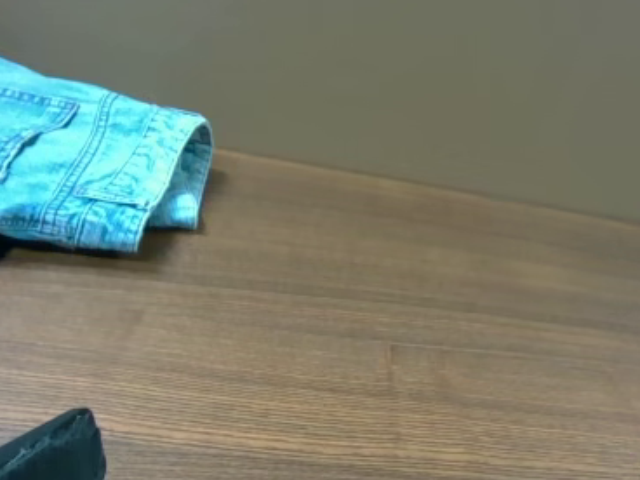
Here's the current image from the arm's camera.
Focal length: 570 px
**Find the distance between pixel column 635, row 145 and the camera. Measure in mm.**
approximately 593 millimeters

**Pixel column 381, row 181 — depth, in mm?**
approximately 619 millimeters

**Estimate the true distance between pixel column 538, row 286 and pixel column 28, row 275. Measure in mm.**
approximately 395 millimeters

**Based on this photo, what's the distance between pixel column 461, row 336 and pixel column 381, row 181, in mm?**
approximately 254 millimeters

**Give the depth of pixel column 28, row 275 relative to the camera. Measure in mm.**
approximately 388 millimeters

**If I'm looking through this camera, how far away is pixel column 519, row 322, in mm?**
approximately 433 millimeters

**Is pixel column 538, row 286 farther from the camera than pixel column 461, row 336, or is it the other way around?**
pixel column 538, row 286

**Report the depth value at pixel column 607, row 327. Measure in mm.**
approximately 446 millimeters

